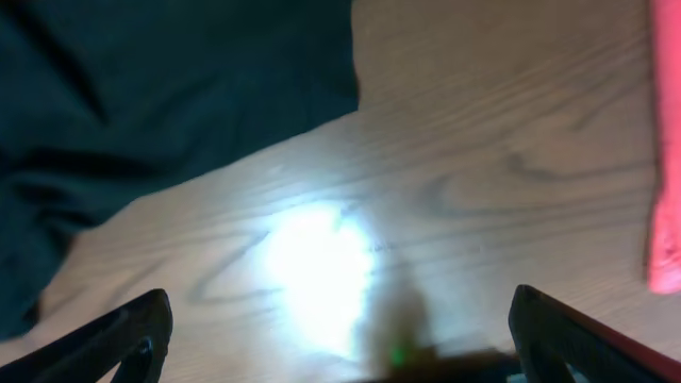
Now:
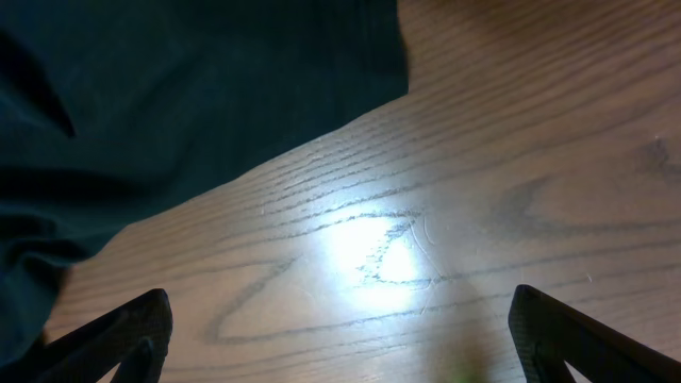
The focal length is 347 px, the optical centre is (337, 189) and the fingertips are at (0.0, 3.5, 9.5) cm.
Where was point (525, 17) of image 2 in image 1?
[435, 67]
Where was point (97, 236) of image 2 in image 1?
[107, 208]
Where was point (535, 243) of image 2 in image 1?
[443, 222]
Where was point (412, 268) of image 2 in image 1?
[359, 240]
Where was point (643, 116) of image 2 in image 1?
[506, 136]
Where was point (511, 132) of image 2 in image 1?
[425, 142]
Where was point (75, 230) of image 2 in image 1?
[89, 202]
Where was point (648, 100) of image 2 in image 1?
[509, 125]
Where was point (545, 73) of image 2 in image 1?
[447, 104]
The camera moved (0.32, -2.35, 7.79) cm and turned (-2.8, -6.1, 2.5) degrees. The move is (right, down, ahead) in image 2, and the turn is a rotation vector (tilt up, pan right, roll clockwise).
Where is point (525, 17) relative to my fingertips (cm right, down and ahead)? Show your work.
Same point in image 1: (435, 67)
Lens distortion: small
Without the rotation = (435, 67) rotated by (2.8, 6.1, -2.5) degrees = (472, 37)
Shift in x = 472 - 525 = -53 px
Pixels from centre = 472 - 337 = 135 px
Depth = (focal length × move right - pixels from centre × move ahead) / shift = (347 × 0.32 - 135 × 7.79) / (-53) = (111.04 - 1051.65) / (-53) = -940.61 / (-53) = 17.7 cm
Right of the camera ≈ 9.7 cm
Down from the camera ≈ -8.9 cm
Offset = (right, down, depth) - fingertips = (9.7, -8.9, 17.7) - (0.0, 3.5, 9.5) = (9.7, -12.4, 8.2) cm
Would closing now pinch that exact spot? no
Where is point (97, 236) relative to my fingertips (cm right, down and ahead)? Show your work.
Same point in image 1: (107, 208)
Lens distortion: small
Without the rotation = (107, 208) rotated by (2.8, 6.1, -2.5) degrees = (158, 199)
Shift in x = 158 - 97 = 61 px
Pixels from centre = 158 - 337 = -179 px
Depth = (focal length × move right - pixels from centre × move ahead) / shift = (347 × 0.32 - (-179) × 7.79) / 61 = (111.04 - (-1394.41)) / 61 = 1505.45 / 61 = 24.7 cm
Right of the camera ≈ -17.3 cm
Down from the camera ≈ 3.4 cm
Offset = (right, down, depth) - fingertips = (-17.3, 3.4, 24.7) - (0.0, 3.5, 9.5) = (-17.3, -0.1, 15.2) cm
Would closing now pinch that exact spot? no
